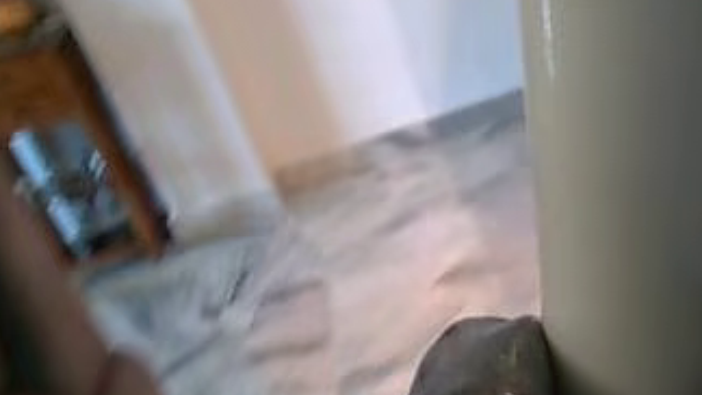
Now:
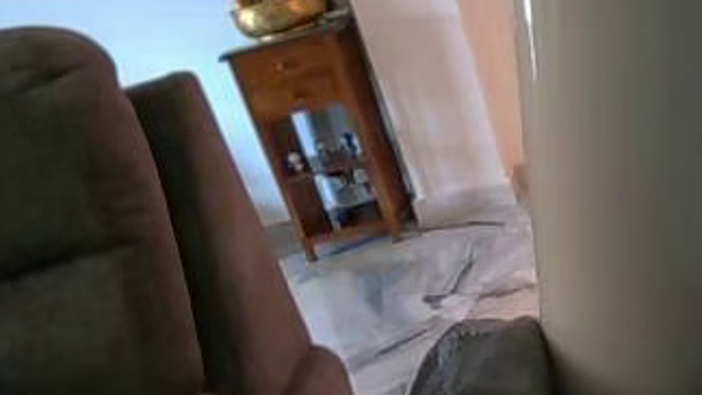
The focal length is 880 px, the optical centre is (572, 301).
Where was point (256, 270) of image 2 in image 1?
[43, 275]
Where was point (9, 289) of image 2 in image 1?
out of view
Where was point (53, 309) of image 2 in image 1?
out of view
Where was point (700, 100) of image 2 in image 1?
on the gripper
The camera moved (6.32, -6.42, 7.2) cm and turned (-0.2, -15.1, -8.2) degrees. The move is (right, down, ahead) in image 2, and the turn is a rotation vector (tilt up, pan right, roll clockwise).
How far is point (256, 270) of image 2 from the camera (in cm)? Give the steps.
Same point in image 1: (43, 275)
Lens distortion: small
Without the rotation = (43, 275) rotated by (0.2, 15.1, 8.2) degrees = (328, 223)
Shift in x = 328 - 256 = 72 px
Pixels from centre = 328 - 572 = -244 px
Depth = (focal length * move right - pixels from centre * move ahead) / shift = (880 * 6.32 - (-244) * 7.2) / 72 = (5561.6 - (-1756.8)) / 72 = 7318.4 / 72 = 101.6 cm
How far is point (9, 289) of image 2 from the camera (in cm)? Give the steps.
Same point in image 1: out of view, so can't triangulate
Depth ≈ 83.5 cm
